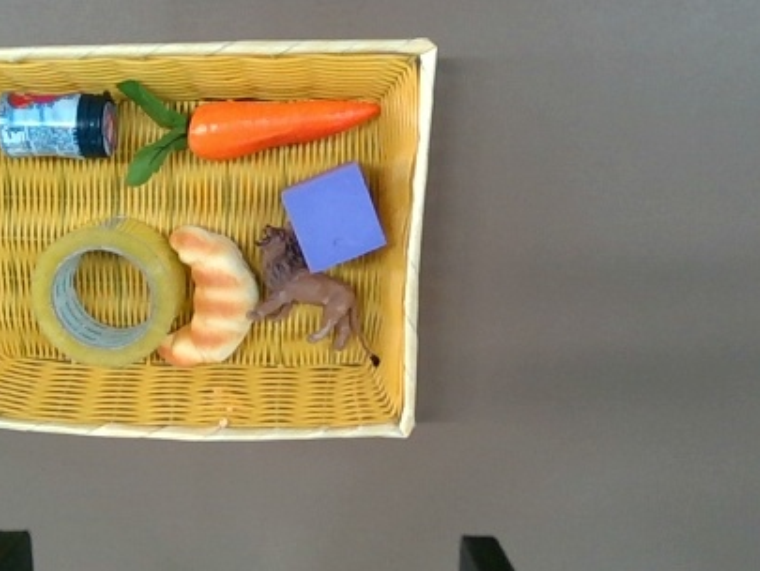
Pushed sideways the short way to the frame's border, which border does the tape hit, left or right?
Left
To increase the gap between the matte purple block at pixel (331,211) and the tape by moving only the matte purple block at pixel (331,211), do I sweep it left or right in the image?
Right
